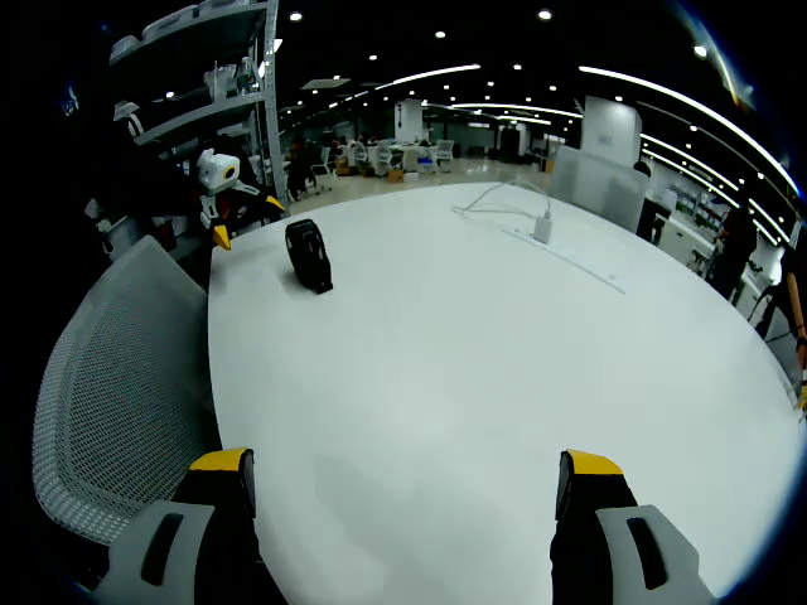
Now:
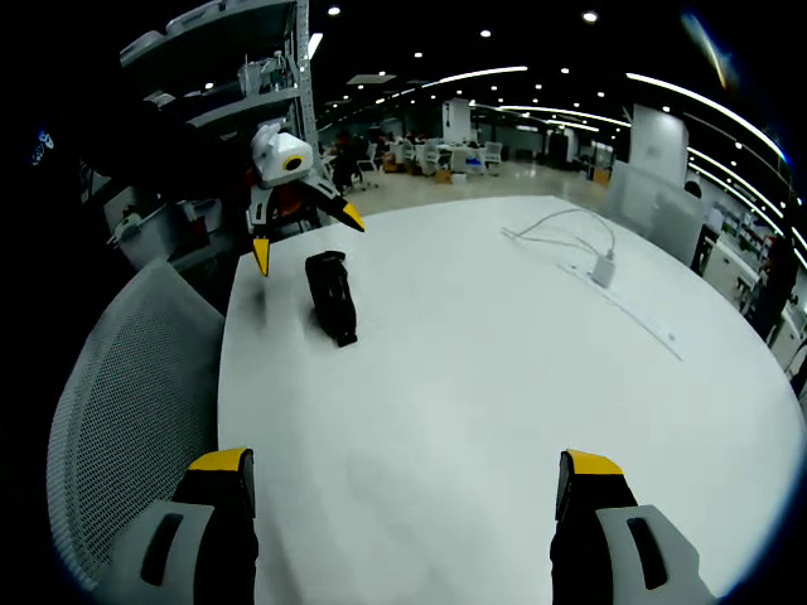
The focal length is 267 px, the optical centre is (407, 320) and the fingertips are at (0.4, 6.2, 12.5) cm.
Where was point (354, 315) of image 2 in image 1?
[329, 269]
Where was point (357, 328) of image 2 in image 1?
[332, 280]
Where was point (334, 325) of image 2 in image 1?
[312, 278]
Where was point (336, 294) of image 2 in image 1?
[314, 249]
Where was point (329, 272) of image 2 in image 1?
[308, 232]
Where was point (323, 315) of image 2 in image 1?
[301, 271]
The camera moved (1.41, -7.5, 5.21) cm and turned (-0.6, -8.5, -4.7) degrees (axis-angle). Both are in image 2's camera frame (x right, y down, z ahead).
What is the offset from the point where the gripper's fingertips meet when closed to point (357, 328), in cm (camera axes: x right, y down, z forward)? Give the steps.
In image 1: (332, 280)
Lens distortion: small
Without the rotation = (332, 280) rotated by (0.6, 8.5, 4.7) degrees = (377, 274)
Shift in y = 274 − 328 = -54 px
Pixels from centre = 274 − 320 = -46 px
Depth = (focal length × move down − pixels from centre × move ahead) / shift = (267 × (-7.5) − (-46) × 5.21) / (-54) = (-2002.5 − (-239.66)) / (-54) = -1762.84 / (-54) = 32.6 cm
Right of the camera = (x − centre x) × depth / focal length = (357 − 407) × 32.6 / 267 = -6.1 cm
Down from the camera = (y − centre y) × depth / focal length = (328 − 320) × 32.6 / 267 = 1.0 cm
Offset = (right, down, depth) − fingertips = (-6.1, 1.0, 32.6) − (0.4, 6.2, 12.5) = (-6.5, -5.2, 20.1) cm
Between the fingers? no
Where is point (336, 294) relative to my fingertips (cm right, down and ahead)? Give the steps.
In image 1: (314, 249)
Lens distortion: too large to triangulate
Depth by eye ≈ 29.6 cm
Right of the camera ≈ -8.2 cm
Down from the camera ≈ -3.0 cm
Offset = (right, down, depth) − fingertips = (-8.2, -3.0, 29.6) − (0.4, 6.2, 12.5) = (-8.6, -9.2, 17.1) cm
Between the fingers? no
